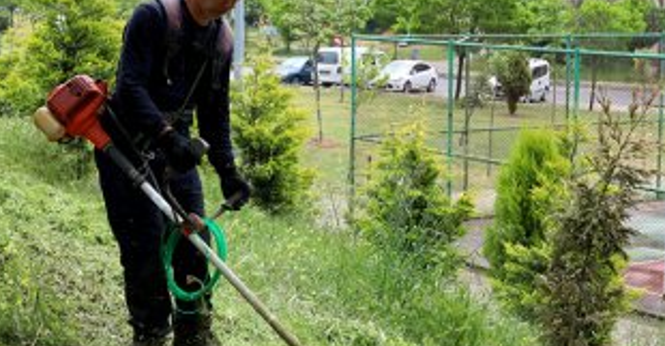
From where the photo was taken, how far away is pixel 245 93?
13.6 m

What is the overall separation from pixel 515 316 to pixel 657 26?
43073mm

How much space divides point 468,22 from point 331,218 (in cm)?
2559

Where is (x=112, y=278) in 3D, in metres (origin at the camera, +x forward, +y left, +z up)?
(6.30, 1.08, -0.52)

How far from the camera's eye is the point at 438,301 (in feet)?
25.0

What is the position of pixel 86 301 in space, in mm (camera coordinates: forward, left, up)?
(5794, 1109, -584)

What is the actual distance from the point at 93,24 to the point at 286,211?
272 centimetres

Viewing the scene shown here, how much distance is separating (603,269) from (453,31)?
115ft

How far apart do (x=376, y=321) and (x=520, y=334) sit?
985 mm

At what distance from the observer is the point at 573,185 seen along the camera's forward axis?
5071 mm

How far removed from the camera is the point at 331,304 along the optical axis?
729 centimetres

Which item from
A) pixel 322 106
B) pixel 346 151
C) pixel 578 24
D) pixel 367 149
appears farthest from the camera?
pixel 578 24

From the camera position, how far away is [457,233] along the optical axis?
1126cm

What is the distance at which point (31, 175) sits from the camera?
10202 millimetres

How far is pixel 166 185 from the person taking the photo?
4.96 m

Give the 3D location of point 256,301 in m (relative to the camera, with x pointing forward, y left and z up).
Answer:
(4.64, 0.27, -0.46)

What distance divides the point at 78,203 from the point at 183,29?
3.74 m

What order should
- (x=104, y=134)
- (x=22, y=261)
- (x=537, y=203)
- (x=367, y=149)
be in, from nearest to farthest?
(x=104, y=134) → (x=22, y=261) → (x=537, y=203) → (x=367, y=149)

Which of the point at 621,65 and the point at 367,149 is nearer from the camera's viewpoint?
the point at 367,149

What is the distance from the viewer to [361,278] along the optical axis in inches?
309

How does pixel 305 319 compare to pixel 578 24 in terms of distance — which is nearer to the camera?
pixel 305 319

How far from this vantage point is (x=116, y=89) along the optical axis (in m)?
4.91

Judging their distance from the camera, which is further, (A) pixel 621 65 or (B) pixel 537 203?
(A) pixel 621 65
